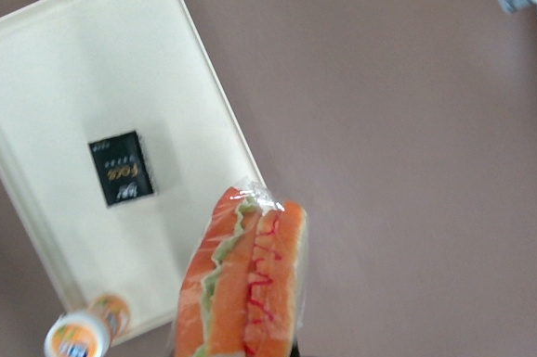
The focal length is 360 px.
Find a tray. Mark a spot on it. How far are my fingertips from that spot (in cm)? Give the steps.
Where the fingertips would meet: at (241, 338), depth ≈ 15.5 cm
Tray: at (79, 69), depth ≈ 40.4 cm
Ahead = object depth − fingertip depth = 40.4 − 15.5 = 24.9 cm
Right of the fingertips ≈ -20.1 cm
Down from the fingertips ≈ -22.1 cm
Total distance = √(ahead² + right² + down²) = √(24.9² + (-20.1)² + (-22.1)²) = 38.9 cm
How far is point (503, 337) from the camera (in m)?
0.440
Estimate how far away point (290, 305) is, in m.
0.128
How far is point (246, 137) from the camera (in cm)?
41.6
